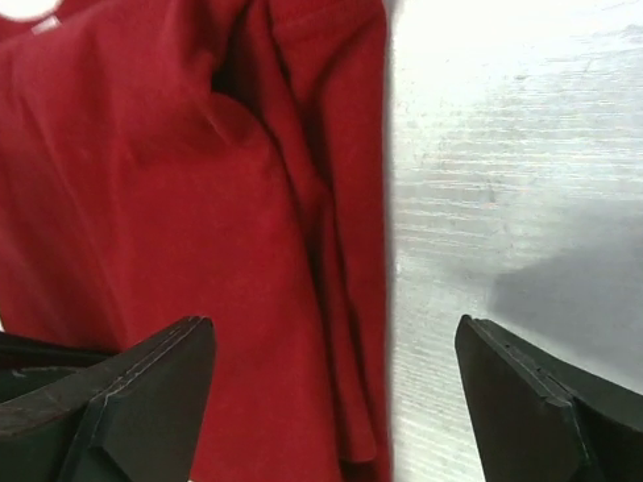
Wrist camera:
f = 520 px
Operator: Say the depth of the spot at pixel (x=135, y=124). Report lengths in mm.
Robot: roughly 177 mm
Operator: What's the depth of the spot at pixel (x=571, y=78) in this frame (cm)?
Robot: roughly 12.4 cm
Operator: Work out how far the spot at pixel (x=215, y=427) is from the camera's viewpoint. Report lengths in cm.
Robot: roughly 22.0 cm
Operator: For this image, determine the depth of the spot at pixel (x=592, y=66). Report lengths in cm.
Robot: roughly 12.0 cm
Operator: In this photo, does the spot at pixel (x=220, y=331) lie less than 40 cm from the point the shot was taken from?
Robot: yes
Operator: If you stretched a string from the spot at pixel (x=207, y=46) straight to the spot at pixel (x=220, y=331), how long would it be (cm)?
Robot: roughly 10.3 cm
